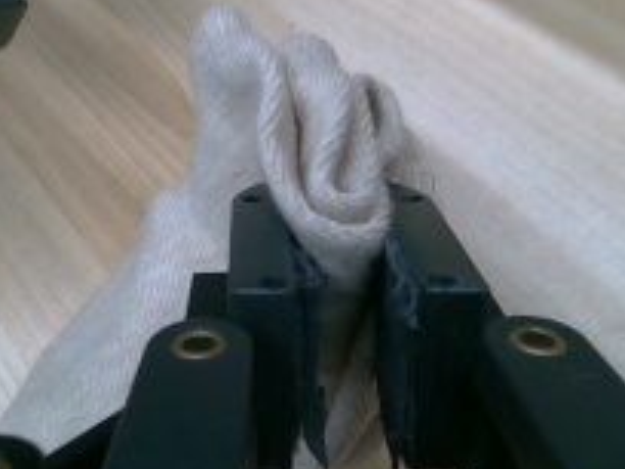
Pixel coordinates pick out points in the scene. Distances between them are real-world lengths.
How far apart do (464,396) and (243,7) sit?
0.138 meters

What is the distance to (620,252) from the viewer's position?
14.0cm

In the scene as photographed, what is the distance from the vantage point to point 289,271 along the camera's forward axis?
0.250ft

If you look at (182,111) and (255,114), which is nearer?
(255,114)

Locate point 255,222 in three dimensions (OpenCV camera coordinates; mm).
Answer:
(-8, -2, 88)

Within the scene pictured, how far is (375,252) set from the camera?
89mm

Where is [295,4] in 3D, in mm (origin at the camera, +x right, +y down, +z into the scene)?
(-5, -63, 180)

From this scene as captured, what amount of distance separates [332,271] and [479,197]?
0.231 ft

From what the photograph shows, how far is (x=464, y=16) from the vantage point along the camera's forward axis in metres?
0.169

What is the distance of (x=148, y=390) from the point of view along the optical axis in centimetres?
6.1

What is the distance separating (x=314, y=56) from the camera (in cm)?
9.4

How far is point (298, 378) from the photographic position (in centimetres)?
7.4

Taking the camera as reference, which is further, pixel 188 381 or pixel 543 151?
pixel 543 151

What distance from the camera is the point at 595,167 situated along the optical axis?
0.148 metres

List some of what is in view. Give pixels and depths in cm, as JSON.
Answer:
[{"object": "cloth", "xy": [317, 130], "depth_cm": 9.1}]

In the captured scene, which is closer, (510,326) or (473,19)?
(510,326)

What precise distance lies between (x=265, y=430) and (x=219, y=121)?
0.147 feet

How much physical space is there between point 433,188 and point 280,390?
0.081 metres
